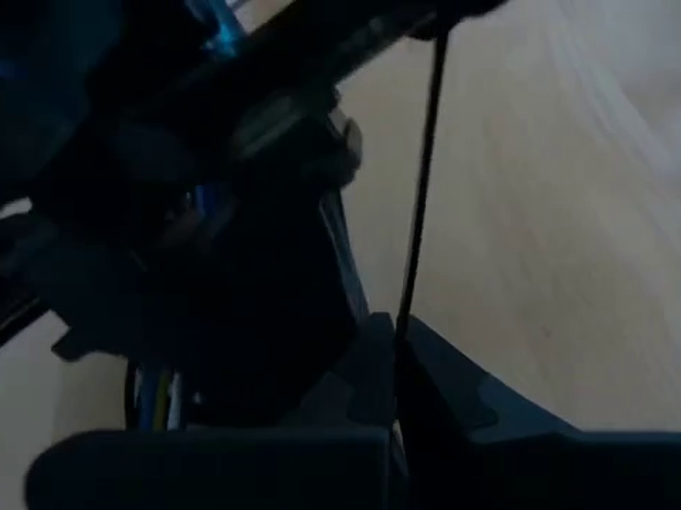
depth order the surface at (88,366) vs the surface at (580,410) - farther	The surface at (88,366).
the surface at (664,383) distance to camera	14 centimeters.
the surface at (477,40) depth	24 centimeters.
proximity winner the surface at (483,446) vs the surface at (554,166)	The surface at (483,446).
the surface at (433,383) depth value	7 centimeters.
